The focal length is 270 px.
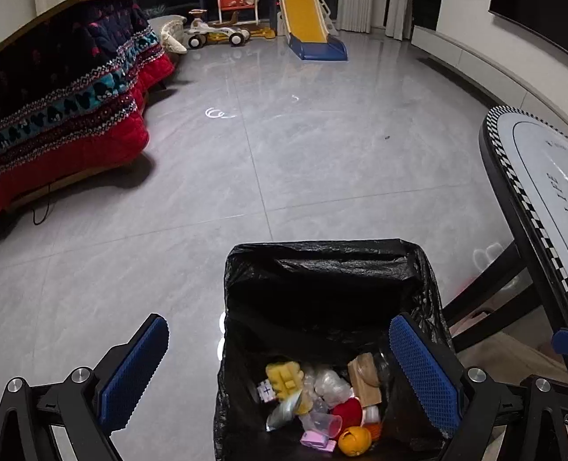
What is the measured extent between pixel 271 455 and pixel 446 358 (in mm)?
368

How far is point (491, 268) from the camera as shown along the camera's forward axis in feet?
0.82

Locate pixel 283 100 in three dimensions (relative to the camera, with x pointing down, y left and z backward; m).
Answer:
(-0.614, 0.001, -1.189)

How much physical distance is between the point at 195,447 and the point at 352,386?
12.89 inches

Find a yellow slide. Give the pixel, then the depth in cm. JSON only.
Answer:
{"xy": [306, 23], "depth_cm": 186.6}

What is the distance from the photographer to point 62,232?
2.284ft

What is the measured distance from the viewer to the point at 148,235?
689mm

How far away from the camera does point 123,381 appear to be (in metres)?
0.06

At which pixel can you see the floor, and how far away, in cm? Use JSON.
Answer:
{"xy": [279, 164], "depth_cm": 87.2}

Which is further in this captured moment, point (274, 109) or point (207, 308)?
point (274, 109)

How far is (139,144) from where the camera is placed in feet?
2.45

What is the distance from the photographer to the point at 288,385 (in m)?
0.38

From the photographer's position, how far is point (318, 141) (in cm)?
96.3

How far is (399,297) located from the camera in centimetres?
39.7

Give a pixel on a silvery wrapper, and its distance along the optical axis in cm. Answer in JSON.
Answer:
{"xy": [281, 412], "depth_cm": 36.7}

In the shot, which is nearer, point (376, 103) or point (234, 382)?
point (234, 382)

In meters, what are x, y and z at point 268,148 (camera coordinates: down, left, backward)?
(-0.288, 0.054, -0.931)

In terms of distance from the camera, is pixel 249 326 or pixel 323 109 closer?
pixel 249 326

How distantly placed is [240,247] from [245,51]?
203.9cm

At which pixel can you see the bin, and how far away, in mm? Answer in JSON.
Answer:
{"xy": [323, 257], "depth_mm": 400}

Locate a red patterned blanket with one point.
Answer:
(49,111)

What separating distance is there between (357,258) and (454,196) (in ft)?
2.16
